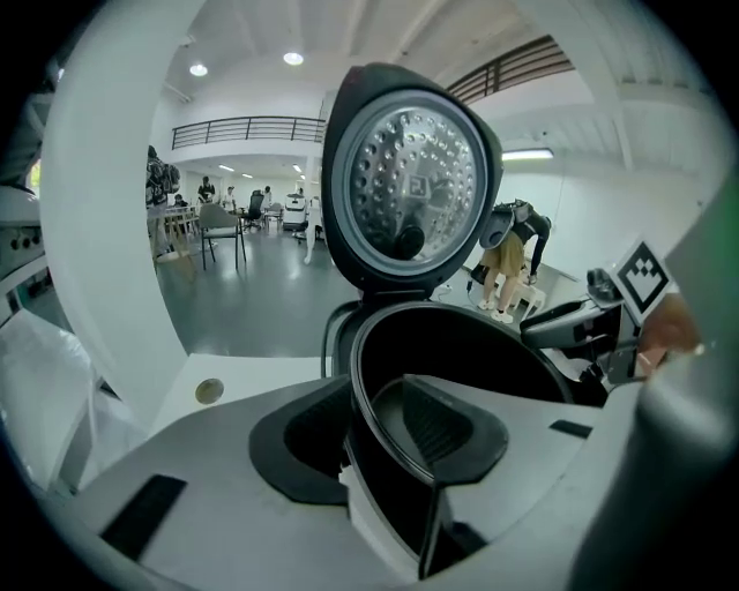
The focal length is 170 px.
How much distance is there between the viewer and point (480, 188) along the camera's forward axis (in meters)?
0.21

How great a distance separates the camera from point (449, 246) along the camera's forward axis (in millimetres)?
255

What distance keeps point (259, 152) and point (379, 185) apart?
602.7 centimetres

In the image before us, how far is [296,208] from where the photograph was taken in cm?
399.6

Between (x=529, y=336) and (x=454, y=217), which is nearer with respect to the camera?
(x=529, y=336)

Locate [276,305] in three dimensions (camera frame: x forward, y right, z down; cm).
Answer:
(147.0, -89.2, 12.0)

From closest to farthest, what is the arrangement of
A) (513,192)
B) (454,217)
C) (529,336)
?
(529,336), (454,217), (513,192)

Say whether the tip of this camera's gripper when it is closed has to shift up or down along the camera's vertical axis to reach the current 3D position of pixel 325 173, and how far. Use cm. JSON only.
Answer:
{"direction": "up", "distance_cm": 15.9}

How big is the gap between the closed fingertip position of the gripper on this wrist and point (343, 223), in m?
0.14

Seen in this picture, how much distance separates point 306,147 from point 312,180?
1.04m

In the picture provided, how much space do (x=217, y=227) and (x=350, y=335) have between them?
225.6 cm

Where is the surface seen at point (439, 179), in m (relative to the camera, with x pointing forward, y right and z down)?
(0.190, 0.083, -0.144)

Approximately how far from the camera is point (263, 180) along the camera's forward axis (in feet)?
13.34

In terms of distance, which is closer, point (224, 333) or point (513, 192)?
point (224, 333)

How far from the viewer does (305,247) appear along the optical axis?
3032 mm

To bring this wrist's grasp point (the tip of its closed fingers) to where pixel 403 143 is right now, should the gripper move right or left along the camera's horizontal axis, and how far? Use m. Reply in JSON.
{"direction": "right", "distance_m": 0.024}

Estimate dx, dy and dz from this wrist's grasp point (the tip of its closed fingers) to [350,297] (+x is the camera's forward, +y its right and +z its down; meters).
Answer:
(1.704, -0.254, -0.002)

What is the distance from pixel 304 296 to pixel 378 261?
1630 millimetres

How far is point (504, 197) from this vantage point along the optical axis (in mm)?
2481

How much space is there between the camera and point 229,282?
1607 mm

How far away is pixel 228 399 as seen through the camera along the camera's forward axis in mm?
221

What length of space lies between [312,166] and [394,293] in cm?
573.5

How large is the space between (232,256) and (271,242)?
93.1 centimetres

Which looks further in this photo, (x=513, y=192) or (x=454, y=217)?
(x=513, y=192)

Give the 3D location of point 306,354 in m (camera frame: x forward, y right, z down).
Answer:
(1.096, -0.455, 0.426)

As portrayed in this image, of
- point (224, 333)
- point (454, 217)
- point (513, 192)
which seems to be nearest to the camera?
point (454, 217)

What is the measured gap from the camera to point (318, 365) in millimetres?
341
